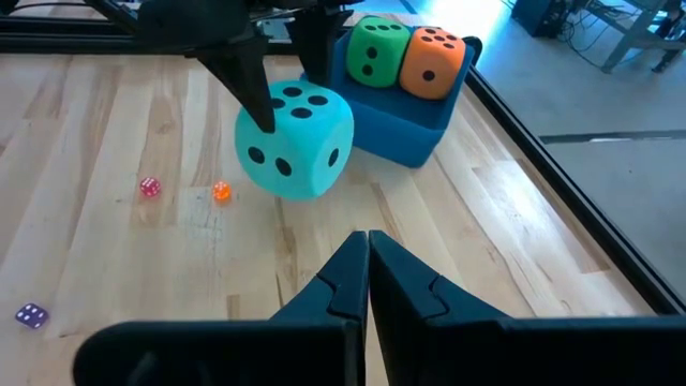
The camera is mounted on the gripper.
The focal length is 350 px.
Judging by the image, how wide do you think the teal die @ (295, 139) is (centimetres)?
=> roughly 10.4 centimeters
